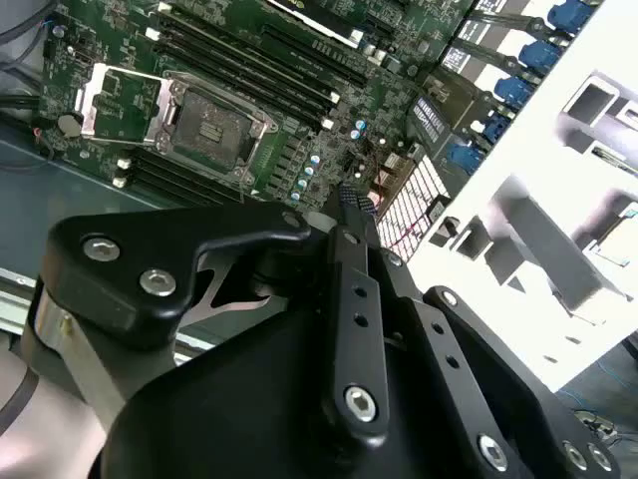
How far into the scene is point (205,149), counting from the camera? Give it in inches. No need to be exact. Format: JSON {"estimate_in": 14}
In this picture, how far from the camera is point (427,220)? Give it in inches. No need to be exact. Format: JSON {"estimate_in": 9}
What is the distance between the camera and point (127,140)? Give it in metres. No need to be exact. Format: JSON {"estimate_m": 0.35}
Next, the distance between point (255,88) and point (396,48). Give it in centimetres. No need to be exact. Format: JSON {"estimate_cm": 12}
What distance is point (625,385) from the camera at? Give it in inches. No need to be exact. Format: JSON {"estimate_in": 69}
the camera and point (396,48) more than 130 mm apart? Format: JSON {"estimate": true}
